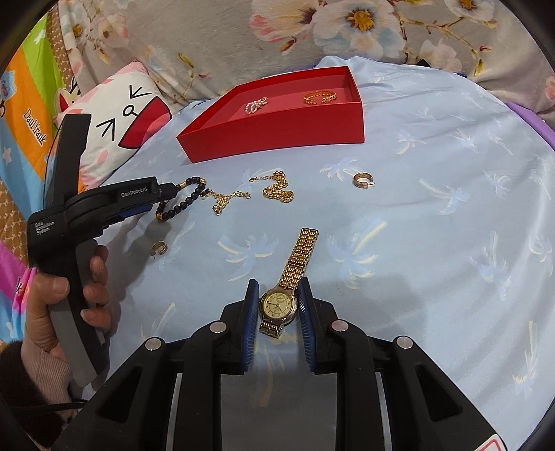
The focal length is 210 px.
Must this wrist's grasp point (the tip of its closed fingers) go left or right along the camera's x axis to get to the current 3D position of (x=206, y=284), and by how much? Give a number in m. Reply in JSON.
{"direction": "left", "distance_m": 0.054}

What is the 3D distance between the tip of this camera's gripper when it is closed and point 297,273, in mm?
16

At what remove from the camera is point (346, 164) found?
0.636ft

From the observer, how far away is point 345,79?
327mm

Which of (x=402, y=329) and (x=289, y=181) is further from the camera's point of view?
(x=289, y=181)

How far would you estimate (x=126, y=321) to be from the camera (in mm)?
144

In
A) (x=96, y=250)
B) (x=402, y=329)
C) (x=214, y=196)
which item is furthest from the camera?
(x=214, y=196)

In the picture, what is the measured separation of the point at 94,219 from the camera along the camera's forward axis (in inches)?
4.29

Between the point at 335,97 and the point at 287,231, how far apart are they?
0.295 m

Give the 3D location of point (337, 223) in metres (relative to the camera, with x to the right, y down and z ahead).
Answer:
(0.042, -0.007, 0.152)

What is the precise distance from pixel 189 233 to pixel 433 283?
0.655 ft

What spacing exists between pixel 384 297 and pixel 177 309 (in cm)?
14.2

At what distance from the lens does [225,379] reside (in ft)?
0.332

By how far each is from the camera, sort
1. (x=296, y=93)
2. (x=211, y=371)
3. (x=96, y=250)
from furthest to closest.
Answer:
(x=296, y=93) → (x=96, y=250) → (x=211, y=371)

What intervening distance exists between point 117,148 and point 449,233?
0.681 metres

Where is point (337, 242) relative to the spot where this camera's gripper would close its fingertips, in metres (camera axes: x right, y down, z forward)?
(0.038, -0.030, 0.013)

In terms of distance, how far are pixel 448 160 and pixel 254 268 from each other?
0.217 m

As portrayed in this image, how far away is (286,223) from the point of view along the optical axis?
0.543 feet

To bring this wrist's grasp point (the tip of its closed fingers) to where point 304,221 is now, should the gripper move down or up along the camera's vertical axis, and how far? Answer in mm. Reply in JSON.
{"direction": "up", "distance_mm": 46}

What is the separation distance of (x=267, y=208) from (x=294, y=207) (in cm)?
2.4

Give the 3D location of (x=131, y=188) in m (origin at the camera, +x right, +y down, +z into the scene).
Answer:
(-0.114, -0.035, 0.135)

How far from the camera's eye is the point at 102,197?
0.114 meters

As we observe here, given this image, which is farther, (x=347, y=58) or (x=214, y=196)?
(x=347, y=58)

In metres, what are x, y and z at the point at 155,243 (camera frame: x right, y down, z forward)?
(-0.128, 0.010, 0.196)

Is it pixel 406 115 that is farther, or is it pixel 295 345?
pixel 406 115

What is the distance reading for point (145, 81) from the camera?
1.473 ft

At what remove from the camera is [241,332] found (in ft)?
0.255
